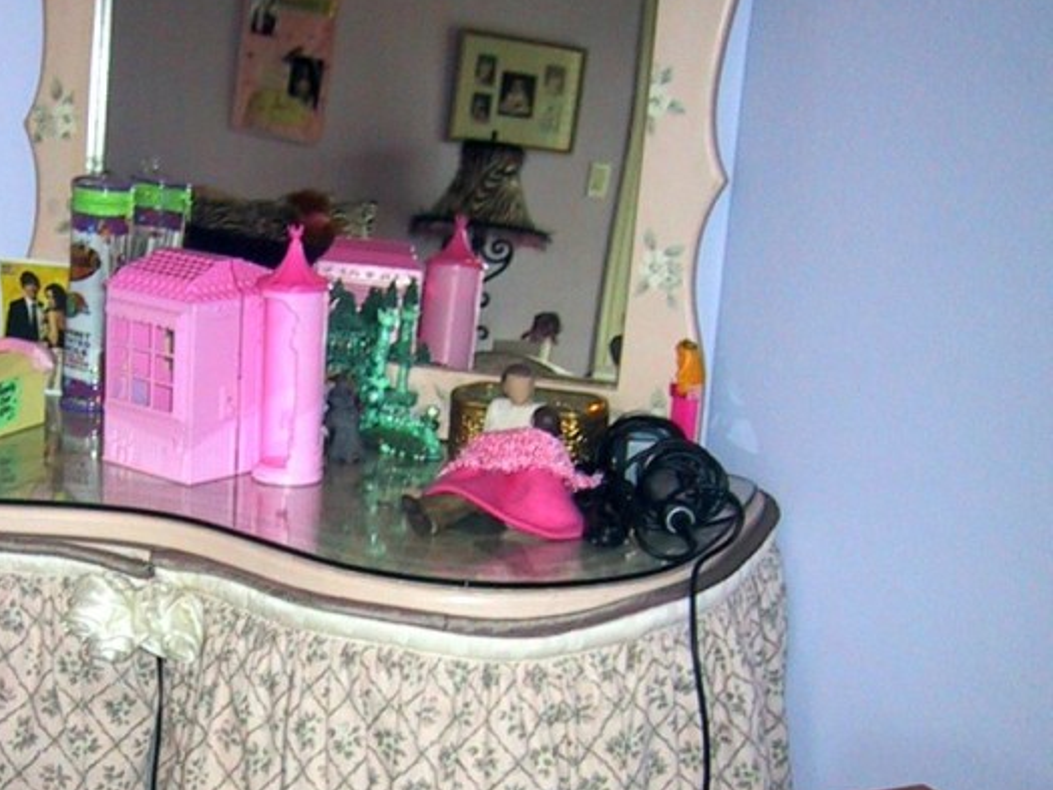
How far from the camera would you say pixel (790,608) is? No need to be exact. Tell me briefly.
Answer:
Estimated at 8 ft.
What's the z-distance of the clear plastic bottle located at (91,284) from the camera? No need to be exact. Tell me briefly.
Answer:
The camera is 9 ft from the clear plastic bottle located at (91,284).
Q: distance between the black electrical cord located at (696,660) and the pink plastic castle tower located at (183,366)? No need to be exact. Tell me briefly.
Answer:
approx 2 ft
